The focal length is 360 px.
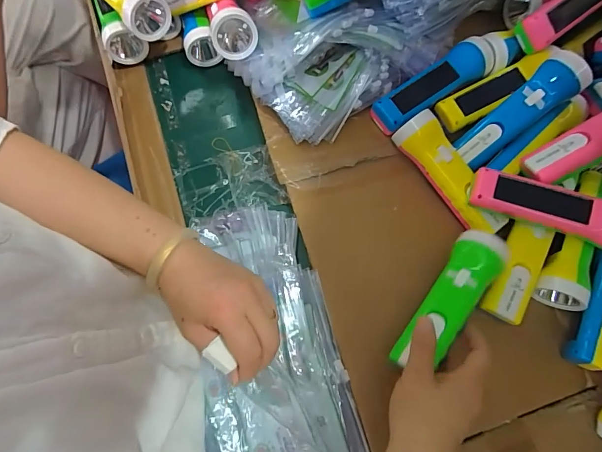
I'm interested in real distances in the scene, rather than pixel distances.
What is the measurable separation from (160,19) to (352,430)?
20.14 inches

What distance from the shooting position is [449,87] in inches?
17.84

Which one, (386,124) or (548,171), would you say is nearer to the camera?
(548,171)

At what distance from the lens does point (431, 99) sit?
446 millimetres

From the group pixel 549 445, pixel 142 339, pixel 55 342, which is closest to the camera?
pixel 55 342

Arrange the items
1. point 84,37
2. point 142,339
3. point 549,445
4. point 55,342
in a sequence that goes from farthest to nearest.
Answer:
point 84,37 → point 549,445 → point 142,339 → point 55,342

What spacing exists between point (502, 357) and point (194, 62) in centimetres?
53.7

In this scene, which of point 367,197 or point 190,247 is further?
point 367,197

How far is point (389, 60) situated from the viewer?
1.484 ft

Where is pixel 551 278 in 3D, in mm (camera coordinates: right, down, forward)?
(266, 56, 386)

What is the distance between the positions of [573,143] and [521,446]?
320mm

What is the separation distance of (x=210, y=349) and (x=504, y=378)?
12.66 inches

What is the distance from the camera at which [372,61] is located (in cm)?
45.1

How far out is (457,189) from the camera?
1.364ft

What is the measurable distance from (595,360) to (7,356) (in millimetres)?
490

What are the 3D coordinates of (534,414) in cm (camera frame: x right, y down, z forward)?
(24.9, 20.2, 38.8)

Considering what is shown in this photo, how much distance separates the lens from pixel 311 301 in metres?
0.389

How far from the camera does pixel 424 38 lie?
1.483ft

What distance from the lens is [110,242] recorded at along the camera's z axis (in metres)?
0.307

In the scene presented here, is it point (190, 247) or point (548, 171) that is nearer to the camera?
point (190, 247)

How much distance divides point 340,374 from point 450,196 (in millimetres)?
234

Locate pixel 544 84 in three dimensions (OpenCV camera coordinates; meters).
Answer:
(0.272, -0.158, 0.406)

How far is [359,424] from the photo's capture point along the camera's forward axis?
1.200ft
